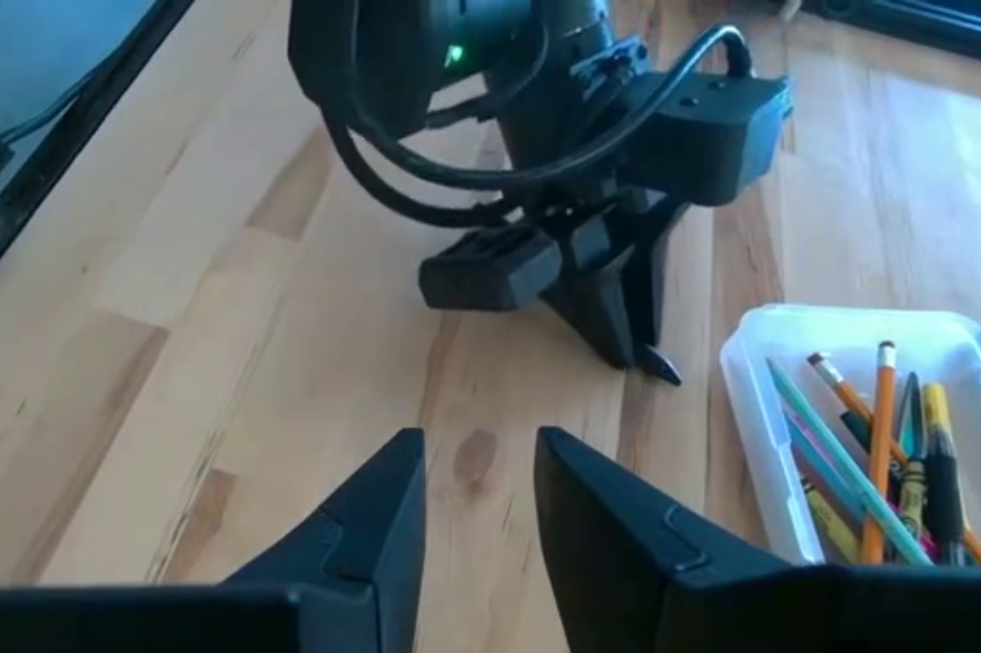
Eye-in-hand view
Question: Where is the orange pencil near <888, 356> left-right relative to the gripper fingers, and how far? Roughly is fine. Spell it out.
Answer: right: nine inches

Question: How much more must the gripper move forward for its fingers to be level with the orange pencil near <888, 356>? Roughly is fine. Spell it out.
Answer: eight inches

